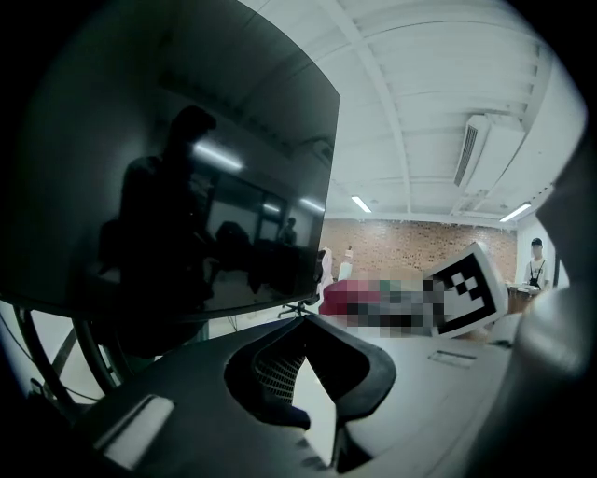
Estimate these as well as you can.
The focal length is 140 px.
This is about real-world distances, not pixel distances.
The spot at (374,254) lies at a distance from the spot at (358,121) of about three hundred forty-five centimetres.
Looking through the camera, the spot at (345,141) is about one hundred eighty-seven centimetres away.
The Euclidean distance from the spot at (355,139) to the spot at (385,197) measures two hundred ten centimetres.
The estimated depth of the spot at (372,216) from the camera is four hundred twelve centimetres.
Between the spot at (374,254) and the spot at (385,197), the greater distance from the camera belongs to the spot at (374,254).
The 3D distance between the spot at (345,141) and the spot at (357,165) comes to sixty-seven centimetres.
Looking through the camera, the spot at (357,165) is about two hundred forty centimetres away.
